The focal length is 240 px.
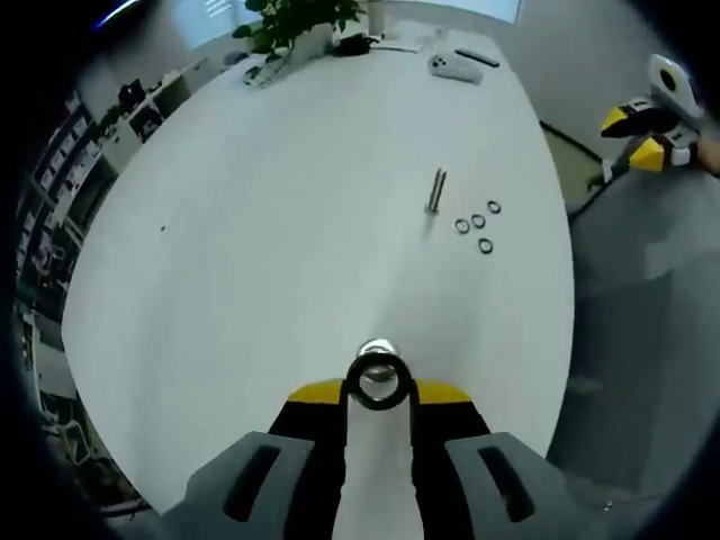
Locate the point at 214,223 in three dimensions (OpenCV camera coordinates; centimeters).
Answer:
(-21.6, -6.9, 26.2)

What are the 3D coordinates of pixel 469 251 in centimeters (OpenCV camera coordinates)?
(9.9, -2.4, 23.5)

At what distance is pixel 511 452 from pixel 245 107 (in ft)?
2.141

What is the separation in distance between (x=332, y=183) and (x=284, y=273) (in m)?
0.125

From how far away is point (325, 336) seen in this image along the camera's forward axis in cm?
20.8

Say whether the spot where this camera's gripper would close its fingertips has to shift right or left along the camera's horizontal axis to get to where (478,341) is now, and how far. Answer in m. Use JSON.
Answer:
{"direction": "right", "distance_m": 0.099}

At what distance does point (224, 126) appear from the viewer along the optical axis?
14.32 inches

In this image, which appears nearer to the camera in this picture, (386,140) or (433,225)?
(433,225)

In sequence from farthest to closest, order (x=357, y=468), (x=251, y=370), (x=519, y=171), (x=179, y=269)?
(x=519, y=171), (x=179, y=269), (x=251, y=370), (x=357, y=468)

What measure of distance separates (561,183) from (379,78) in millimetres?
1643

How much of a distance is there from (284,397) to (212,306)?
0.130 metres

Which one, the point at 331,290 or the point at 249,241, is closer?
the point at 331,290

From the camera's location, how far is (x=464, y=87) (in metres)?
0.393

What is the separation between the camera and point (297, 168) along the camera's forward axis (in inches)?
11.35

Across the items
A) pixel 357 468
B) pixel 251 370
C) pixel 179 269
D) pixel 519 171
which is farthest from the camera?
pixel 519 171

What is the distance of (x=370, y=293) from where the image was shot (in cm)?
22.2

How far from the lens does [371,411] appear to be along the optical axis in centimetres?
18.2

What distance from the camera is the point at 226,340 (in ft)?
0.677

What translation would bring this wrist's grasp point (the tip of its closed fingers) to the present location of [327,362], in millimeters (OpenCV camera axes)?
(-40, 28, 75)

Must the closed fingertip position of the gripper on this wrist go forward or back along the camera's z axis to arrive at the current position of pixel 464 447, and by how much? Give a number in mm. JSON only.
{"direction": "back", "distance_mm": 73}

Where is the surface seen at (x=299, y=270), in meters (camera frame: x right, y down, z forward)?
(-0.076, -0.004, 0.232)

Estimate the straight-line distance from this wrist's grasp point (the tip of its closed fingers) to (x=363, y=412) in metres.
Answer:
0.090

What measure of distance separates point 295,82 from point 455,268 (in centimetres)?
57.6

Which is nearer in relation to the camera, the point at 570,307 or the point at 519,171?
the point at 570,307

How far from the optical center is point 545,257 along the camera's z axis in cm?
23.1

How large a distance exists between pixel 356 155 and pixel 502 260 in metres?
0.226

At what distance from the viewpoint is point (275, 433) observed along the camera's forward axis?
0.061m
